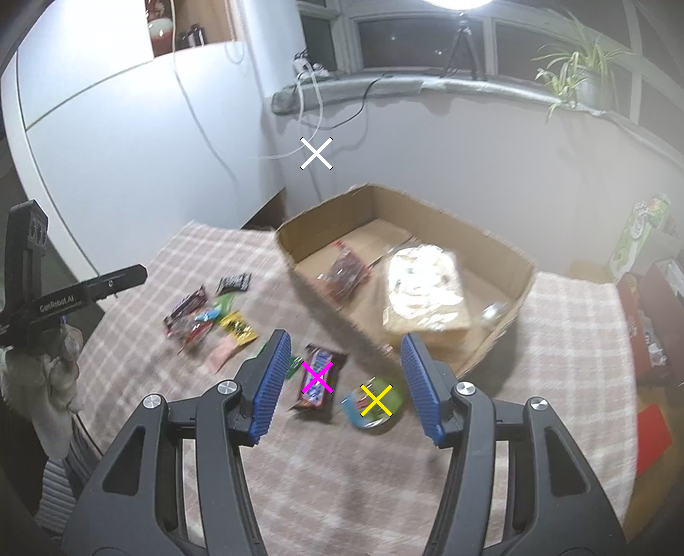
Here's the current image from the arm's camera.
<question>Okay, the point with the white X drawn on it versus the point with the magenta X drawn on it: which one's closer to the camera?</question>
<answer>point with the magenta X drawn on it</answer>
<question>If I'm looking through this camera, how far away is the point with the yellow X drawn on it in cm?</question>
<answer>19.2</answer>
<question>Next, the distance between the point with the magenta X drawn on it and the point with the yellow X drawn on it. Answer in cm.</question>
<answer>5.5</answer>
